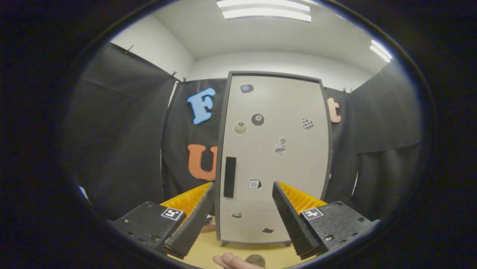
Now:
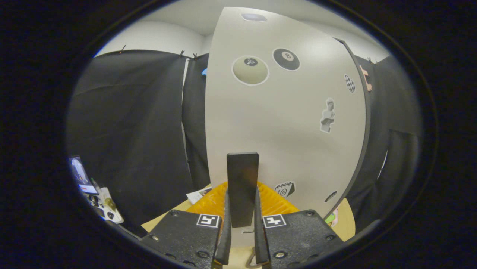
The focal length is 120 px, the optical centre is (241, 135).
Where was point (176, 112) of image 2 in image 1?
[157, 133]
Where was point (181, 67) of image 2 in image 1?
[169, 88]
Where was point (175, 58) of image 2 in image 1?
[167, 78]
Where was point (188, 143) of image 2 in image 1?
[163, 164]
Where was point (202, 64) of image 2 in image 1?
[189, 91]
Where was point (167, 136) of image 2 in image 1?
[146, 154]
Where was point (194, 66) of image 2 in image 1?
[181, 90]
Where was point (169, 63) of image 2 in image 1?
[161, 81]
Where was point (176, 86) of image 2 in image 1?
[161, 107]
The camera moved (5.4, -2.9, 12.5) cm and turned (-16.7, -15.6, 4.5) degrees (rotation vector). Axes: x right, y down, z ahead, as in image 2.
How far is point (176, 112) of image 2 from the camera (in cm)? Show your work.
In image 1: (157, 133)
Lens distortion: too large to triangulate
Depth by eye ≈ 98.0 cm
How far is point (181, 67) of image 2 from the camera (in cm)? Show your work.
In image 1: (169, 88)
Lens distortion: too large to triangulate
Depth by eye ≈ 89.4 cm
